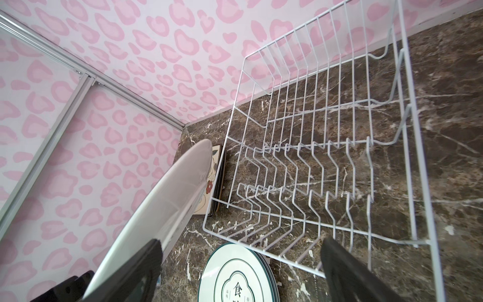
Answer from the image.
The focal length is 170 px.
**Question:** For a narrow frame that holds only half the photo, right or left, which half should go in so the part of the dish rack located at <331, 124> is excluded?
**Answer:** left

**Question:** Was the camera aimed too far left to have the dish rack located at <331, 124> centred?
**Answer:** yes

